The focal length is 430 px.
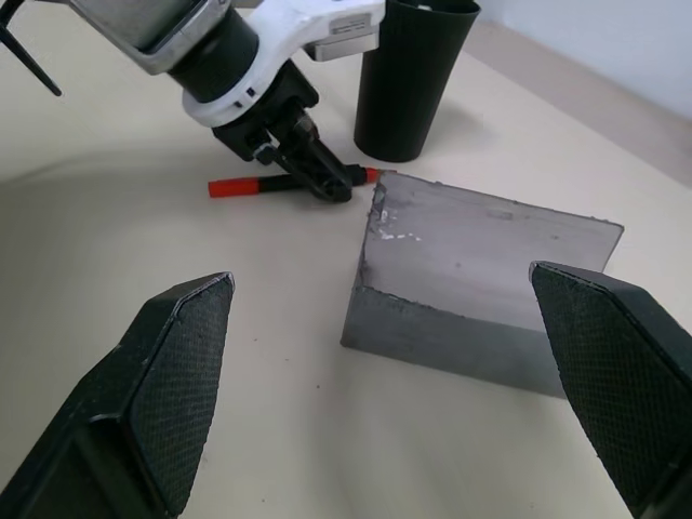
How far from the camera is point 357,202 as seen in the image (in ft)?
0.96

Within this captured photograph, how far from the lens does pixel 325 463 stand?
16.7cm

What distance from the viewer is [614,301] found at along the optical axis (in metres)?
0.07

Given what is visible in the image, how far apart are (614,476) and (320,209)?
229 millimetres

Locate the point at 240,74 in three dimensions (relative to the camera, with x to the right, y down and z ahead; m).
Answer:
(-0.049, -0.090, 0.207)

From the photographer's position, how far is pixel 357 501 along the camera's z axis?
15.9 centimetres

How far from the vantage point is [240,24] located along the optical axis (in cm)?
20.1

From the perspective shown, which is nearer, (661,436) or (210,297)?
(661,436)

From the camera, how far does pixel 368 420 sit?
0.18m

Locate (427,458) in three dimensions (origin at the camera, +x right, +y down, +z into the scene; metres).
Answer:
(0.035, 0.081, 0.174)

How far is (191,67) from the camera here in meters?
0.20

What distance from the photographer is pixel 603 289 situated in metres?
0.08

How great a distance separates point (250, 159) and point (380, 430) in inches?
6.37

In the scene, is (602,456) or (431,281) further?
(431,281)

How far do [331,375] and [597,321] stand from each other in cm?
13.5

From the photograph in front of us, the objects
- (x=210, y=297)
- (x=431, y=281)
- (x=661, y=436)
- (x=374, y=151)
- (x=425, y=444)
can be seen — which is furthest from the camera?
(x=374, y=151)

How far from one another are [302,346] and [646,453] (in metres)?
0.15

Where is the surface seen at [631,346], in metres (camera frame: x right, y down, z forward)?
(0.046, 0.014, 0.067)

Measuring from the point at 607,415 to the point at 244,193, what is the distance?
0.24 meters

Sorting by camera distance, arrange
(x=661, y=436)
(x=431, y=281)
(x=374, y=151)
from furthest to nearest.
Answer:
(x=374, y=151), (x=431, y=281), (x=661, y=436)

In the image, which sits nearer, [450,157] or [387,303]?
[387,303]

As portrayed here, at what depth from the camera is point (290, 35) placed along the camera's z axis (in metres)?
0.21

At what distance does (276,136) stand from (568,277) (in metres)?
0.19
